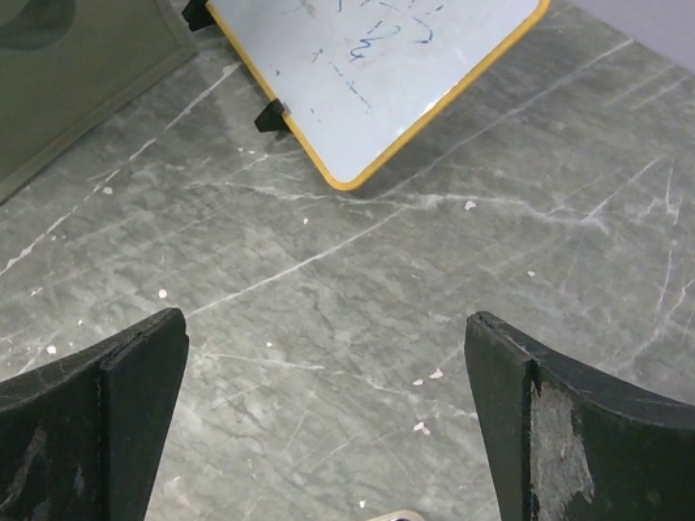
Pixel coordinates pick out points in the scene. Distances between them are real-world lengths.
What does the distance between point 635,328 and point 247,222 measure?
32.7cm

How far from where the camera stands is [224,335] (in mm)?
404

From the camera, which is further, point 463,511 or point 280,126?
point 280,126

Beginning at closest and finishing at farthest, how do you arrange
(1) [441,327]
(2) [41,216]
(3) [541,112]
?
(1) [441,327] < (2) [41,216] < (3) [541,112]

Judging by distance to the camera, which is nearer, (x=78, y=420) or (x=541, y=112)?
(x=78, y=420)

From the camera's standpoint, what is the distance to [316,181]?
450mm

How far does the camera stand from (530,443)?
102 mm

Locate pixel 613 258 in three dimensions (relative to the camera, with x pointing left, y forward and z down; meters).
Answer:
(-0.220, 0.424, -0.002)

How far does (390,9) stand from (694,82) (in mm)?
311

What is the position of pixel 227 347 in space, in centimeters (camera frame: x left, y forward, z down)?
(9.4, 40.1, 6.8)

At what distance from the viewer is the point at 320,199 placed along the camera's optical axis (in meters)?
0.44

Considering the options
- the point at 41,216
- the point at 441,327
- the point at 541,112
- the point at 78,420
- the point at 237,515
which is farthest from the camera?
the point at 541,112

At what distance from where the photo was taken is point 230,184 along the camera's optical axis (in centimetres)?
45.0

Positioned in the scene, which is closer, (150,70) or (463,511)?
(463,511)

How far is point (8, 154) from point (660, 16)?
1.971 ft

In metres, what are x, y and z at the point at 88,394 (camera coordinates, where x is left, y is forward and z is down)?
(0.046, 0.090, 0.024)

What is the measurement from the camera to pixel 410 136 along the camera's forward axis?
1.274 feet

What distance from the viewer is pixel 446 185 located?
448 millimetres

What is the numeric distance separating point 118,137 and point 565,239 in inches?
16.02

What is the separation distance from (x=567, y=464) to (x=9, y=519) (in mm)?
85

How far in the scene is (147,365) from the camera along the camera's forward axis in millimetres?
118

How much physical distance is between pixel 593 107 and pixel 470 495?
359mm

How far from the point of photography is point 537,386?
98 millimetres
